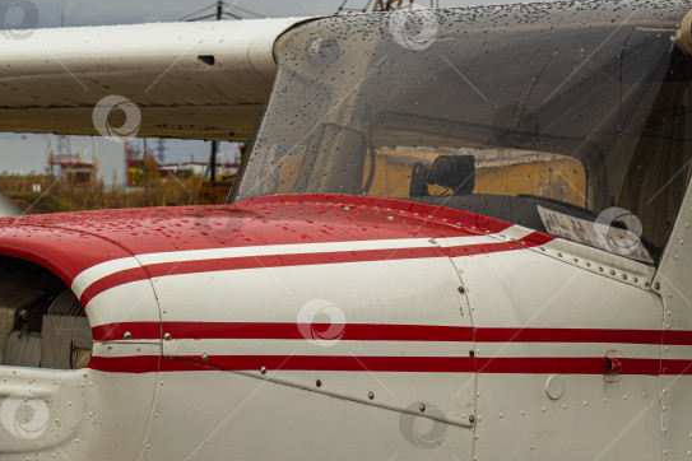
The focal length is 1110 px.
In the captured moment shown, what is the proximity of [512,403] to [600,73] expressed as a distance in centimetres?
127

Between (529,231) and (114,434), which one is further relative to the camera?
(529,231)

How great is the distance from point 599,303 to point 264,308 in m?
1.15

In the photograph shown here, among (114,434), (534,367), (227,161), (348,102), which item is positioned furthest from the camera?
(227,161)

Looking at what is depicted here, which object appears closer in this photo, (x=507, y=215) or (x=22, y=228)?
(x=22, y=228)

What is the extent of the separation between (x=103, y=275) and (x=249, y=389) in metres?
0.44

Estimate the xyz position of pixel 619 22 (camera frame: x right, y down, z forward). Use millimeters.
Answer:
(959, -730, 3864)

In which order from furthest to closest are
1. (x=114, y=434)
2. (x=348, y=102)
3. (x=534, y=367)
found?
1. (x=348, y=102)
2. (x=534, y=367)
3. (x=114, y=434)

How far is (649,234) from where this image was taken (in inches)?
142

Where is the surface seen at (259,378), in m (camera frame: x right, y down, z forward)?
(-0.21, 0.36, 2.72)

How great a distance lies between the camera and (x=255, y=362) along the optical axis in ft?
8.92

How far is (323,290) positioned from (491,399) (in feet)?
1.94

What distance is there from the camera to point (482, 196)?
3566mm

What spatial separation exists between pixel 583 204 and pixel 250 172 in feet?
4.13

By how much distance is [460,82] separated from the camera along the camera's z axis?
394cm

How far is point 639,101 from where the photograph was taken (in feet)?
12.2

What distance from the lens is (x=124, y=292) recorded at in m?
2.61

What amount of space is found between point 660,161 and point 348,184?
41.6 inches

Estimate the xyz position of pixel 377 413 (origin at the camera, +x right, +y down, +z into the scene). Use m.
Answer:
(0.08, 0.48, 2.89)

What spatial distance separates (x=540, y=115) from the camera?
3.76m

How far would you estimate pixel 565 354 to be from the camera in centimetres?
326

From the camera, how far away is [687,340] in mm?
3549

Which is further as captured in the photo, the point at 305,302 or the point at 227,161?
the point at 227,161
